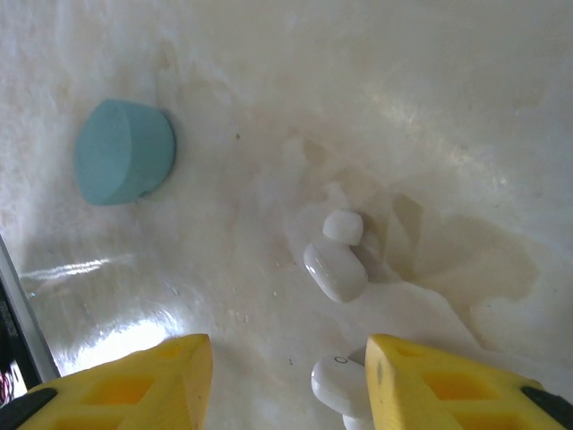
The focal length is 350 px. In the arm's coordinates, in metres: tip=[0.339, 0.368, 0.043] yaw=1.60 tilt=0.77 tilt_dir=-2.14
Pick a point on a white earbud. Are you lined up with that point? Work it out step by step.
White earbud: pixel (336, 265)
Spot straight below the gripper: (343, 322)
Error right in the image ~ 0.005 m
Error up in the image ~ 0.021 m
Image right, in the arm's axes = (cos(yaw), sin(yaw)) = (cos(1.60), sin(1.60)) = (-0.029, 1.000)
Image up, in the arm's axes = (-sin(yaw), cos(yaw)) = (-1.000, -0.029)
Move = error right * image right + error up * image up = 0.005 * (-0.029, 1.000) + 0.021 * (-1.000, -0.029) = (-0.021, 0.004) m
New position = tip + move = (0.339, 0.368) + (-0.021, 0.004) = (0.318, 0.372) m
Distance to move = sqrt((-0.021)**2 + 0.004**2) = 0.021 m
Lined up (within 0.02 m)? 0.021 >= 0.02, so no
